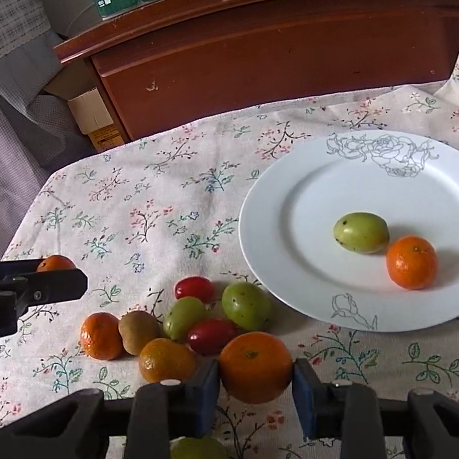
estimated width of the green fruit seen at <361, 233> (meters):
0.037
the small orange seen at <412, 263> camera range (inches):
7.9
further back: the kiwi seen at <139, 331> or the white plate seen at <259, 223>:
white plate
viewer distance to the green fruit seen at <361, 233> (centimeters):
22.9
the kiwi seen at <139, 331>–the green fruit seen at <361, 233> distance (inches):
6.1
